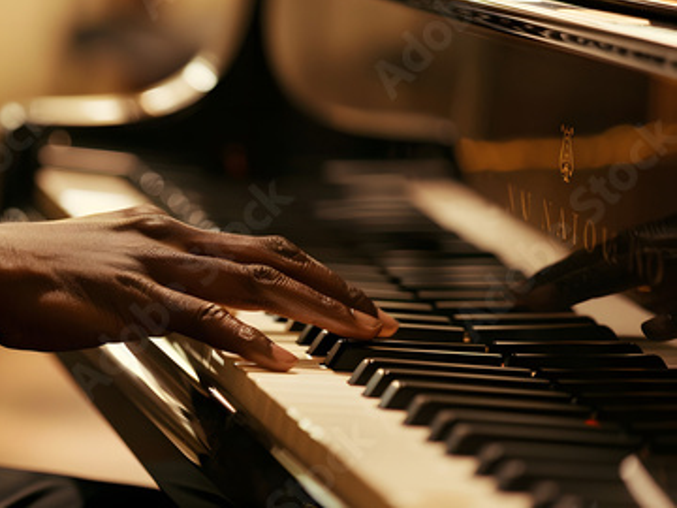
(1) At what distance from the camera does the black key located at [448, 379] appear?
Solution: about 678 mm
